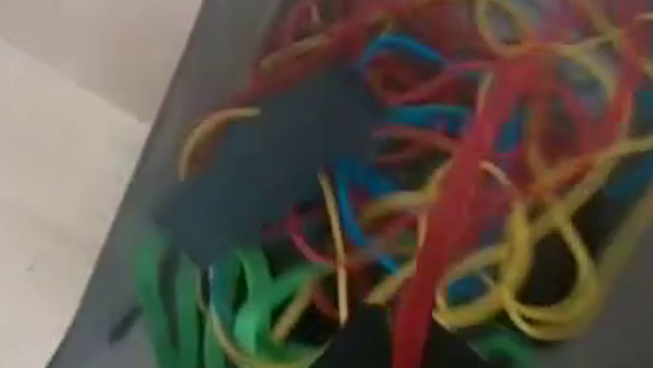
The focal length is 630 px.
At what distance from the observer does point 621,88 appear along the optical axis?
6.73 inches

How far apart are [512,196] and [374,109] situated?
0.042m

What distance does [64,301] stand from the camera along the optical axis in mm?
213

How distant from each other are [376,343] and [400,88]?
0.325 feet

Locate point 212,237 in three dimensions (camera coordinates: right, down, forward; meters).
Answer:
(-0.029, 0.014, 0.162)

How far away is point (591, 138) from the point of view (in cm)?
16.5

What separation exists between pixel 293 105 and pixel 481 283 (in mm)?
67

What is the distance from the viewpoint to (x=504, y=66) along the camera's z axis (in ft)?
0.550

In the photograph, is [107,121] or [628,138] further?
[107,121]

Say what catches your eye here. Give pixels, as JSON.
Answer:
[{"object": "red rubber band", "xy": [450, 243]}]

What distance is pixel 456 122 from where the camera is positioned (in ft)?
0.542

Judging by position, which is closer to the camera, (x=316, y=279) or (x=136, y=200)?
(x=316, y=279)

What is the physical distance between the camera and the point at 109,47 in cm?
18.7

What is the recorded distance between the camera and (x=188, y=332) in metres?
0.199

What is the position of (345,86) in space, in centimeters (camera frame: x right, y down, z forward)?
(0.5, -2.5, 16.6)

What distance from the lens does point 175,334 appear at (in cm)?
20.2

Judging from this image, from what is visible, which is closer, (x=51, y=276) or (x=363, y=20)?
(x=363, y=20)

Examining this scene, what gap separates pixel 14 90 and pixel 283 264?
0.336ft
